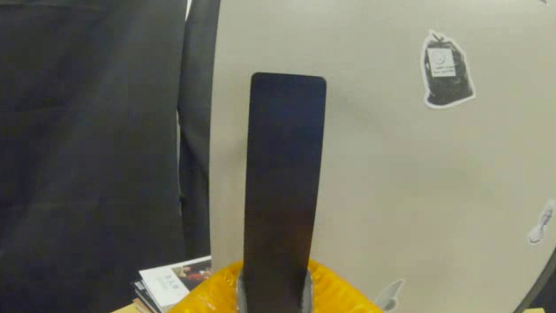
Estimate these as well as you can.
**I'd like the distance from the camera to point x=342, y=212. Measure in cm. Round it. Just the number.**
19

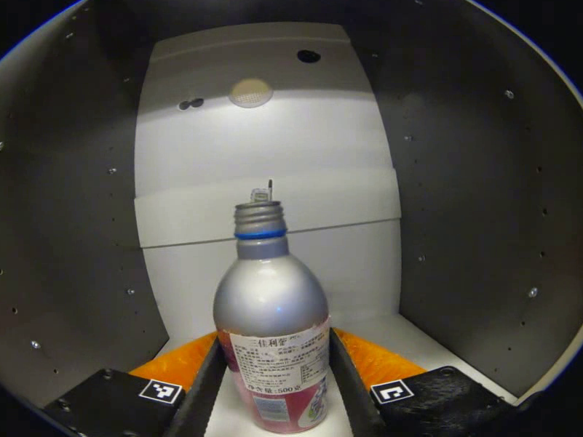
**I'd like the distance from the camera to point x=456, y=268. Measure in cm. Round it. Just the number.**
18

